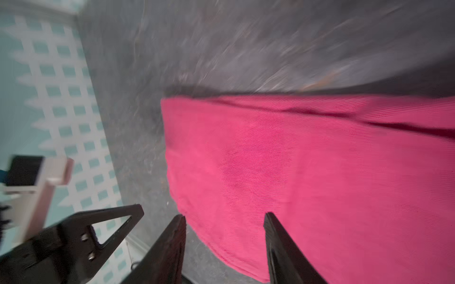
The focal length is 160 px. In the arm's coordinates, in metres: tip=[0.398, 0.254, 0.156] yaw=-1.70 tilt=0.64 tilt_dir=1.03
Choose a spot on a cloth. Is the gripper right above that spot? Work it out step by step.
Cloth: pixel (307, 172)
Going straight down, the gripper lands at: (282, 164)
Offset right in the image ~ 0.028 m
Offset up in the image ~ -0.004 m
Image right, in the arm's axes = (cos(yaw), sin(yaw)) = (cos(-1.70), sin(-1.70)) = (-0.129, -0.992)
Image up, in the arm's axes = (-sin(yaw), cos(yaw)) = (0.992, -0.129)
Move = offset right * image right + offset up * image up = 0.028 * (-0.129, -0.992) + (-0.004) * (0.992, -0.129) = (-0.008, -0.027) m
Target = tip + move = (0.398, 0.254) + (-0.008, -0.027) = (0.390, 0.227) m
Distance to move = sqrt((-0.008)**2 + (-0.027)**2) = 0.028 m
Lined up (within 0.02 m)? 0.028 >= 0.02, so no
